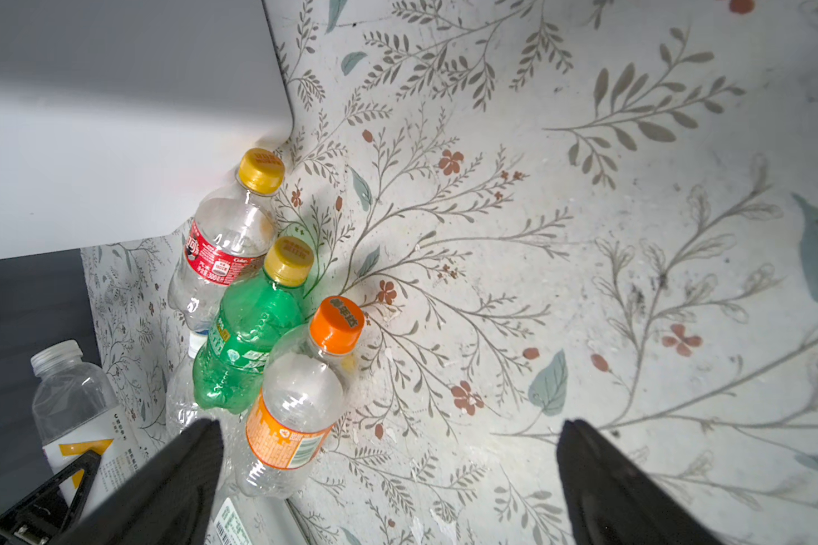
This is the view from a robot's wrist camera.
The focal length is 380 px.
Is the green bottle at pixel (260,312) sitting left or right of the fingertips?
left
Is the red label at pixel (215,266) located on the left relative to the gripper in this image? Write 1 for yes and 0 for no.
1
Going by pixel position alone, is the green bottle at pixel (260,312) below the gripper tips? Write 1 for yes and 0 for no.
0
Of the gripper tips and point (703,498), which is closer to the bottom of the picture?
point (703,498)
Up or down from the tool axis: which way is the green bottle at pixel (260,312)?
down
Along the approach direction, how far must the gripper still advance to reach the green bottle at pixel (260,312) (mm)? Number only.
143
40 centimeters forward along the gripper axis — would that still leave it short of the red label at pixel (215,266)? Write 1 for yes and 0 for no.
0
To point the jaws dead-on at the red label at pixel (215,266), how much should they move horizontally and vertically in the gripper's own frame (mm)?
left: 127; down: 62
